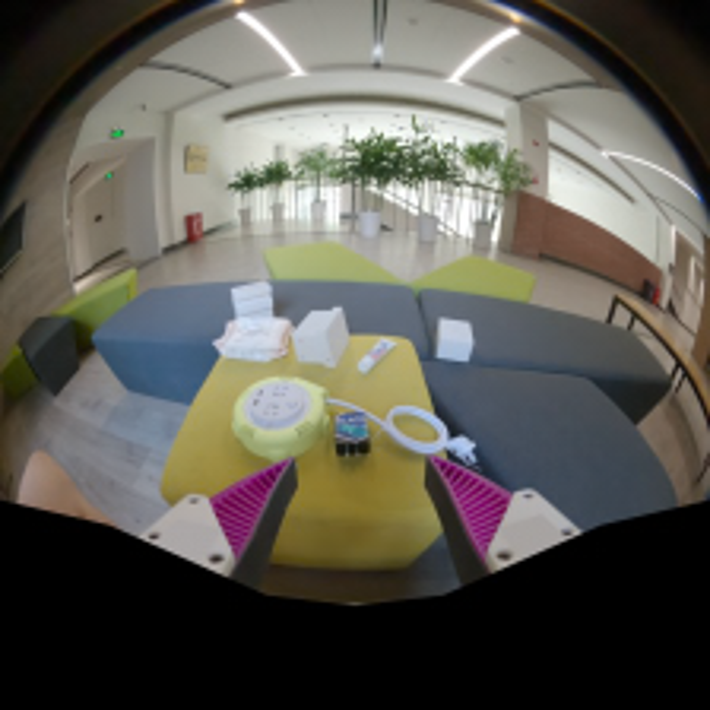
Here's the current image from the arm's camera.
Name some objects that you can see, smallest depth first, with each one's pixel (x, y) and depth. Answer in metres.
- wooden table: [372, 511]; 0.299 m
- round yellow power strip: [277, 419]; 0.354 m
- white box: [321, 337]; 0.489 m
- dark gray sofa: [553, 404]; 0.496 m
- white tube: [381, 347]; 0.555 m
- white box: [454, 337]; 0.614 m
- green potted plant: [372, 163]; 3.196 m
- green potted plant: [496, 172]; 3.211 m
- green potted plant: [432, 169]; 3.226 m
- red fire extinguisher box: [194, 223]; 4.186 m
- green potted plant: [277, 172]; 4.945 m
- green potted plant: [315, 166]; 4.977 m
- green potted plant: [245, 182]; 4.994 m

